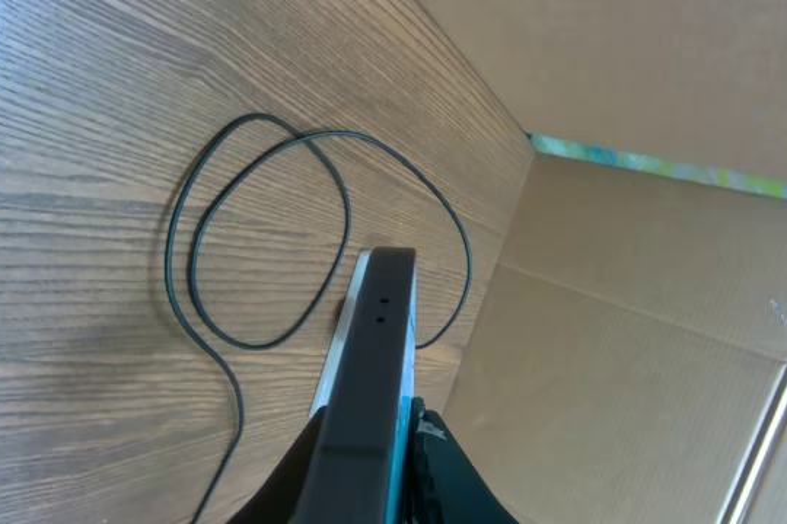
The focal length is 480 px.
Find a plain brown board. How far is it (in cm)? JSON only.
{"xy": [697, 253], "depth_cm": 70.2}
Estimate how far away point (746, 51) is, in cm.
38.6
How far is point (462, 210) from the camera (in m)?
0.693
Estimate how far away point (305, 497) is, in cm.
6.0
